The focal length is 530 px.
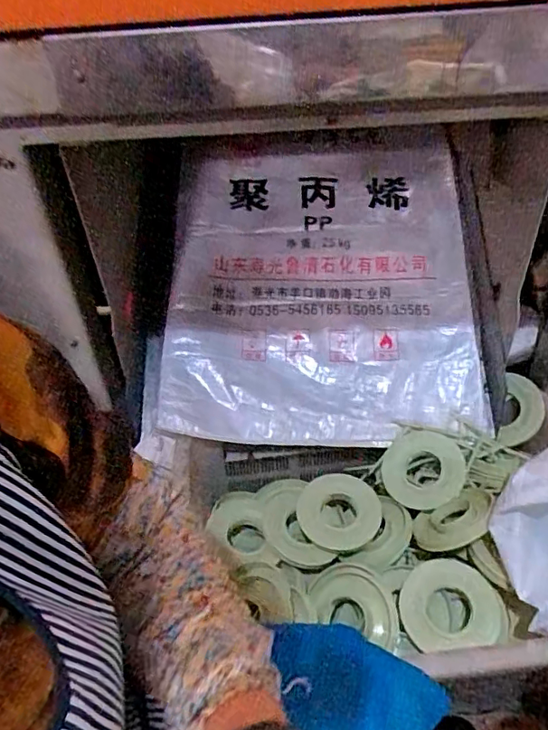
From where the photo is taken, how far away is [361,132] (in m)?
1.057

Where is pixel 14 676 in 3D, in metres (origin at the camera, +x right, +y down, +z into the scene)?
(-0.115, 0.138, 0.235)

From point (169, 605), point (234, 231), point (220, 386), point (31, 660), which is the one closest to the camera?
point (31, 660)

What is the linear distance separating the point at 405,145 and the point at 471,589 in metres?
0.794

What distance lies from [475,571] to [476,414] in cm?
26.6

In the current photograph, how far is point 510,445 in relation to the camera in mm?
892

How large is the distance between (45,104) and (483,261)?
29.99 inches

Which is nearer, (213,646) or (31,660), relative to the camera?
(31,660)

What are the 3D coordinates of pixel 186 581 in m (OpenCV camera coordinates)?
(-0.058, 0.144, 0.355)

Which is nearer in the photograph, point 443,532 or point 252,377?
point 443,532

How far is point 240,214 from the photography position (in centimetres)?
104.4

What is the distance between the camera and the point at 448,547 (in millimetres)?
754

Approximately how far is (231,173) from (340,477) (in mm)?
628

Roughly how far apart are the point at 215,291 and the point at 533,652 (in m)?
0.725

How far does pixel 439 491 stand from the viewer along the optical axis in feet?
2.801

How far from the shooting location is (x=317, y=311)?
0.987 metres

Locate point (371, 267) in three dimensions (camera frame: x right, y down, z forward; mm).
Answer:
(184, -184, 1007)

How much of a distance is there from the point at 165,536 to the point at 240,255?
2.351 feet

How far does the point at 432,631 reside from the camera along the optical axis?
72.9 cm

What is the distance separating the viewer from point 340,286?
1004 millimetres

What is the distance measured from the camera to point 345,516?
86.9cm

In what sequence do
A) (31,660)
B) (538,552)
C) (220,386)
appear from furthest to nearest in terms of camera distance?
(220,386) → (538,552) → (31,660)

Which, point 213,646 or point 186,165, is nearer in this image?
point 213,646
